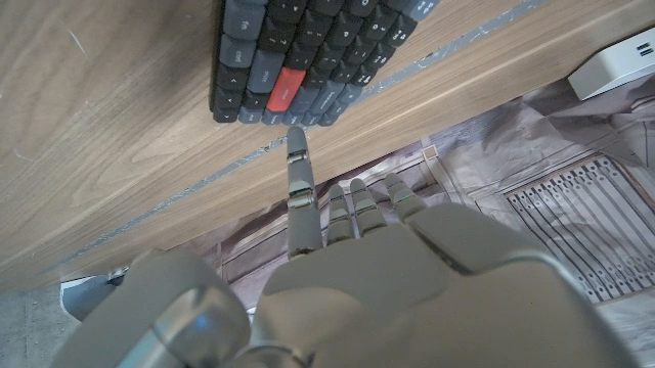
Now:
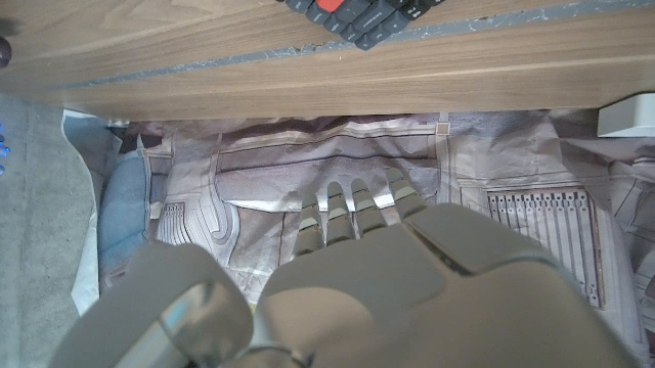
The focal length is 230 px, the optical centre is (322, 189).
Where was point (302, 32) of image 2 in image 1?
[264, 133]
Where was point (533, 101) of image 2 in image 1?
[503, 96]
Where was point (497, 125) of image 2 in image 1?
[480, 128]
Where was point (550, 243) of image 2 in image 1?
[600, 222]
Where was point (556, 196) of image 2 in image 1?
[577, 172]
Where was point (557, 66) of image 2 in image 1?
[513, 62]
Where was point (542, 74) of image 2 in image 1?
[502, 73]
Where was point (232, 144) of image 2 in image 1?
[233, 250]
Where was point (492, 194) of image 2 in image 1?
[510, 194]
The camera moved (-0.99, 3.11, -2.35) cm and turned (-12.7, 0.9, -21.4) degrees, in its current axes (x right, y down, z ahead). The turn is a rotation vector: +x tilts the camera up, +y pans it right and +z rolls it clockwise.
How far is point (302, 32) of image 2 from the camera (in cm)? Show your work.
In image 1: (264, 133)
Lens distortion: small, but non-square pixels can throw off triangulation
Depth ~ 25.5 cm
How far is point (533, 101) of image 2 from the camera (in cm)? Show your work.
In image 1: (503, 96)
Lens distortion: small, but non-square pixels can throw off triangulation
Depth ~ 38.7 cm
